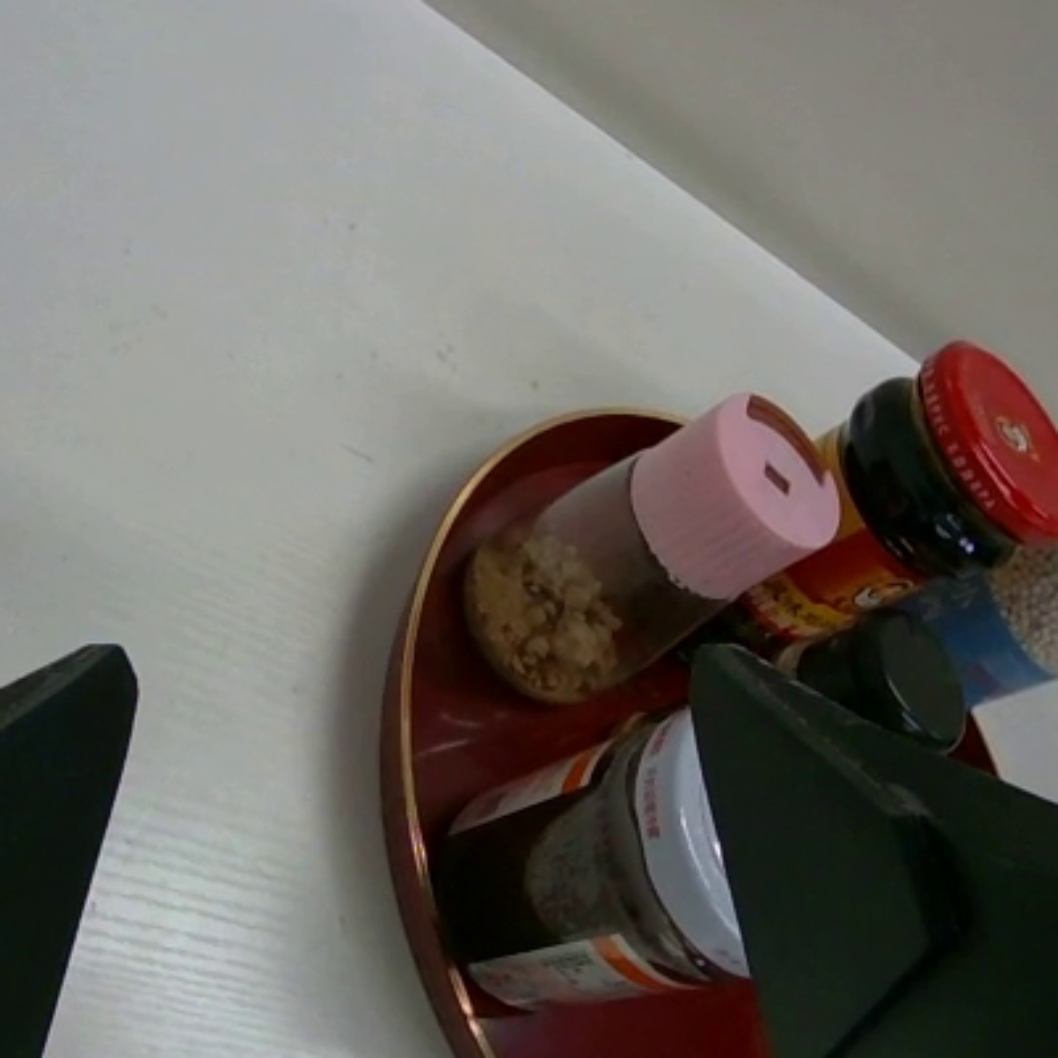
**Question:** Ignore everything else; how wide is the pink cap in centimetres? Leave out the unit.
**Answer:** 5.4

